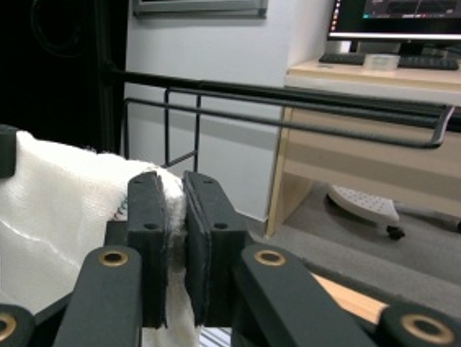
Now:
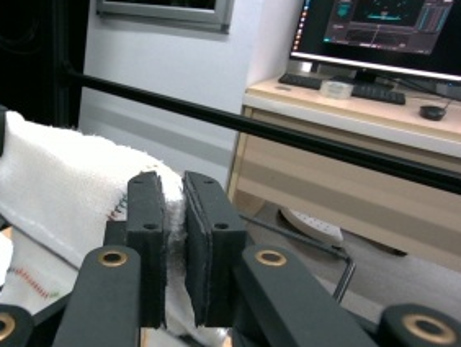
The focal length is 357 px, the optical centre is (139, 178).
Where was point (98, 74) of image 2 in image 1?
[140, 69]
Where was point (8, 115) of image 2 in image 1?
moved
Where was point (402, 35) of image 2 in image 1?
[449, 0]
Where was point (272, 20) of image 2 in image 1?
[309, 0]
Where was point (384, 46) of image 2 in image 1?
[430, 15]
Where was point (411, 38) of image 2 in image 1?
[459, 3]
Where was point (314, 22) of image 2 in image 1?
[351, 0]
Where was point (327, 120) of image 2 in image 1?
[375, 91]
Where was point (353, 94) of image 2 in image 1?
[400, 64]
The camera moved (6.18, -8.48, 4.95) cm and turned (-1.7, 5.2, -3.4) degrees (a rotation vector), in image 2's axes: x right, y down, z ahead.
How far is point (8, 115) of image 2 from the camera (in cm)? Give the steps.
Match in image 1: it moved, so can't triangulate
Depth ≈ 17.4 cm
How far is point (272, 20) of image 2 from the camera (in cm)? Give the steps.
Match in image 1: (309, 0)
Lens distortion: small
Corrected for the turn = (309, 0) rotated by (1.7, -5.2, 3.4) degrees = (283, 3)
Disparity in y = 3 − 20 = -17 px
Pixels from centre = 3 − 178 = -175 px
Depth = (focal length × move down − pixels from centre × move ahead) / disparity = (357 × (-8.48) − (-175) × 4.95) / (-17) = (-3027.36 − (-866.25)) / (-17) = -2161.11 / (-17) = 127.1 cm
